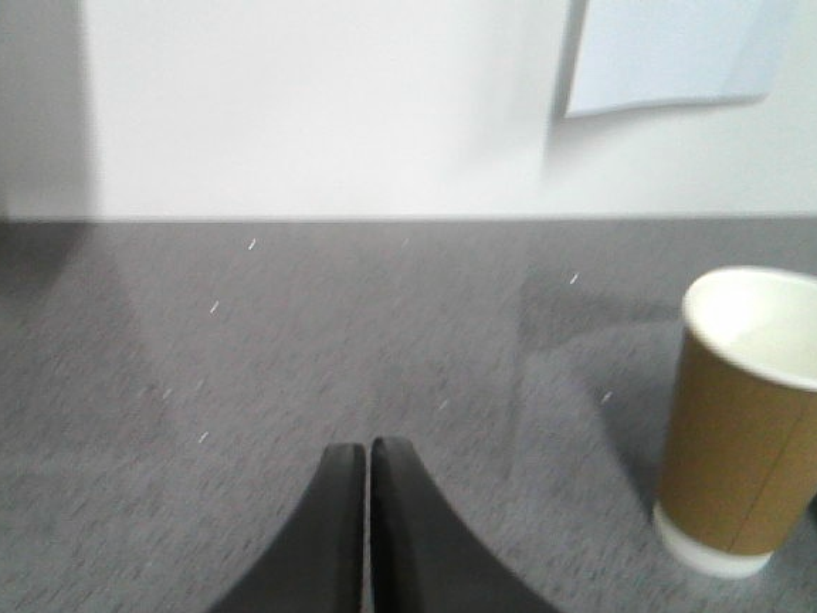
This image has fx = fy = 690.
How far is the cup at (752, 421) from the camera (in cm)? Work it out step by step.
Actual size ~ 15.3 cm
Endpoints: (731, 576), (773, 270)
Apparent size = sqrt((773 - 731)**2 + (576 - 270)**2) = 309 px
Distance = focal length * actual size / apparent size = 690 * 15.3 / 309 = 34.2 cm
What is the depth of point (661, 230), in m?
0.66
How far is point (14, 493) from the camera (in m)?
0.40
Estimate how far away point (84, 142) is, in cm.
65.4
